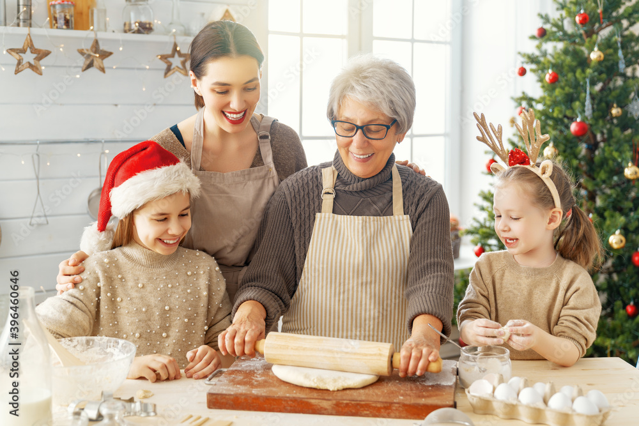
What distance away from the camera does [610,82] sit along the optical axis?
274 centimetres

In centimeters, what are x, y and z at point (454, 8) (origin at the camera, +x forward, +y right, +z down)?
(374, 89, -135)

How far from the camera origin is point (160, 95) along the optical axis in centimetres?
282

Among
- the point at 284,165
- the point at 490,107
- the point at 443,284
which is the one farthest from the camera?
the point at 490,107

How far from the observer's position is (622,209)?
2.74 meters

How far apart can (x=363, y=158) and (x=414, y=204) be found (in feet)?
0.62

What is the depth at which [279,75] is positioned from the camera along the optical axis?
323cm

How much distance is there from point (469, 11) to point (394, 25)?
570mm

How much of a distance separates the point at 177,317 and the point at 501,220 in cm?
94

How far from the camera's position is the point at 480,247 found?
113 inches

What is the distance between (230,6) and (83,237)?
1.72 metres

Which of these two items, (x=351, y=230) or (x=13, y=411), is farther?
(x=351, y=230)

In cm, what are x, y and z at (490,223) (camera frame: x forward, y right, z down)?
(297, 89, 6)

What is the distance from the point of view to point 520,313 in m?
1.58

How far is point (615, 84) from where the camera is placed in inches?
107

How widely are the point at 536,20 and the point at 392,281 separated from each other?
103 inches

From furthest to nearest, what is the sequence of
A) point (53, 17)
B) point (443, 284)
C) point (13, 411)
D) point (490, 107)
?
point (490, 107)
point (53, 17)
point (443, 284)
point (13, 411)

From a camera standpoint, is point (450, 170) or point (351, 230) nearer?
point (351, 230)

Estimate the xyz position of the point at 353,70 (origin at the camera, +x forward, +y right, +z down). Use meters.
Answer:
(1.50, 0.09, -0.38)

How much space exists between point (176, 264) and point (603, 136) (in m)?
2.18

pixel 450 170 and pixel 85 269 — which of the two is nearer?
pixel 85 269

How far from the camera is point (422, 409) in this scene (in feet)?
3.48

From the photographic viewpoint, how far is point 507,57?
11.7 ft
